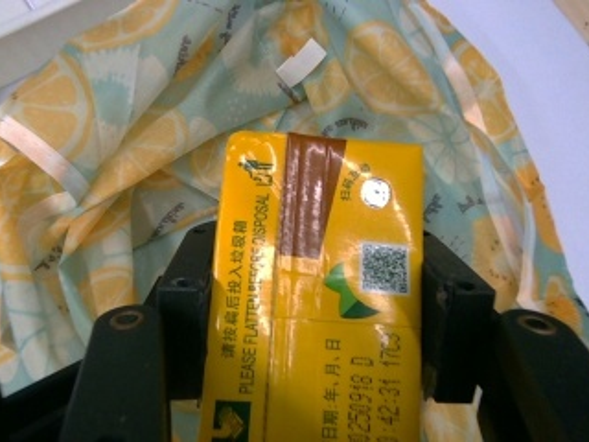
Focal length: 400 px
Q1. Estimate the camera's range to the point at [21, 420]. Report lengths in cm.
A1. 5.7cm

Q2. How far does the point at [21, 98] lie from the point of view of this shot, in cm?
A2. 12.2cm

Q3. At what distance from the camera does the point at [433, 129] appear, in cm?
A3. 18.9cm

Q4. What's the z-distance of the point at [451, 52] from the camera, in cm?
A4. 18.5cm

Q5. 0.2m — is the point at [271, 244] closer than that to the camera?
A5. Yes

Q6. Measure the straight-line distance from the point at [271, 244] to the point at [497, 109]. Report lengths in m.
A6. 0.165m

